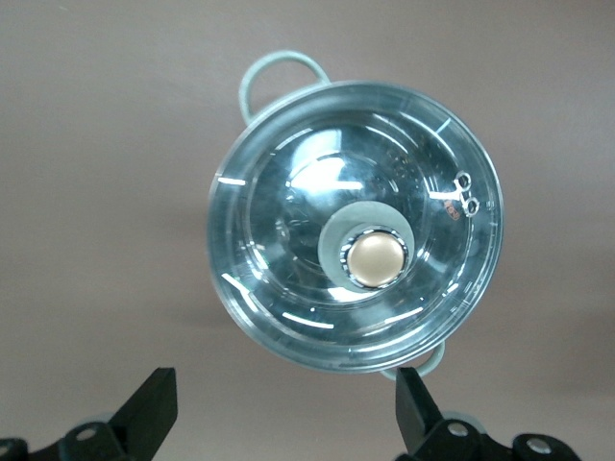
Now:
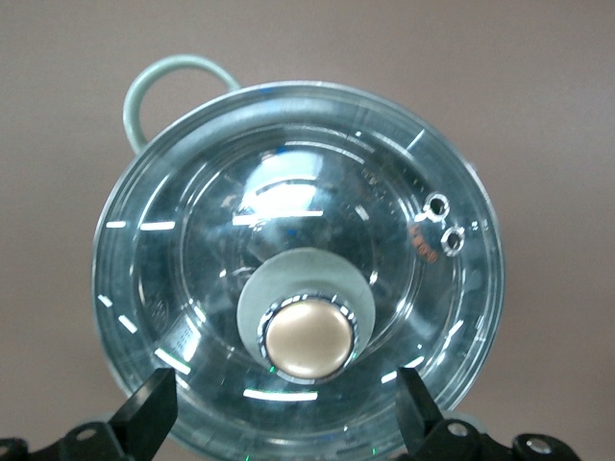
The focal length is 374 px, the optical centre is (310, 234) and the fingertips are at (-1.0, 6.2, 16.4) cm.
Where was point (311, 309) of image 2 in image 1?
[379, 239]
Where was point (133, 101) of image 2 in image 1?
[249, 83]
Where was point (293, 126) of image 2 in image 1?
[354, 111]
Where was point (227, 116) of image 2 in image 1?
[314, 101]
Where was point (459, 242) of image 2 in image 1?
[475, 208]
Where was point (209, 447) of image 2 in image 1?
[264, 338]
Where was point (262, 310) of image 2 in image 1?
[343, 241]
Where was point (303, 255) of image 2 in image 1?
[369, 205]
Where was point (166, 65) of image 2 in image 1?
[278, 58]
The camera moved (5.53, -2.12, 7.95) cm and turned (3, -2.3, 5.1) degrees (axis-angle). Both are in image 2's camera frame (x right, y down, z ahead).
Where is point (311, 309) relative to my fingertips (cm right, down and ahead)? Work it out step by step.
Match in image 1: (379, 239)
Lens distortion: small
Without the rotation = (379, 239) rotated by (-3, 2.3, -5.1) degrees = (396, 252)
Parallax in x = 396 − 311 = 85 px
Pixels from centre = 396 − 310 = 86 px
Depth = (focal length × move right − pixels from centre × move ahead) / parallax = (374 × 5.53 − 86 × 7.95) / 85 = (2068.22 − 683.7) / 85 = 1384.52 / 85 = 16.3 cm
Right of the camera = (x − centre x) × depth / focal length = (311 − 310) × 16.3 / 374 = 0.0 cm
Down from the camera = (y − centre y) × depth / focal length = (309 − 234) × 16.3 / 374 = 3.3 cm
From the fingertips = (right, down, depth) − fingertips = (0.0, 3.3, 16.3) − (-1.0, 6.2, 16.4) = (1.0, -2.9, -0.1) cm
Between the fingers? no
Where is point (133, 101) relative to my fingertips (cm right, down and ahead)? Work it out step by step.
Match in image 1: (249, 83)
Lens distortion: small
Without the rotation = (249, 83) rotated by (-3, 2.3, -5.1) degrees = (253, 111)
Parallax in x = 253 − 133 = 120 px
Pixels from centre = 253 − 310 = -57 px
Depth = (focal length × move right − pixels from centre × move ahead) / parallax = (374 × 5.53 − (-57) × 7.95) / 120 = (2068.22 − (-453.15)) / 120 = 2521.37 / 120 = 21.0 cm
Right of the camera ≈ -10.1 cm
Down from the camera ≈ -7.6 cm
From the fingertips = (right, down, depth) − fingertips = (-10.1, -7.6, 21.0) − (-1.0, 6.2, 16.4) = (-9.1, -13.8, 4.6) cm
Between the fingers? no
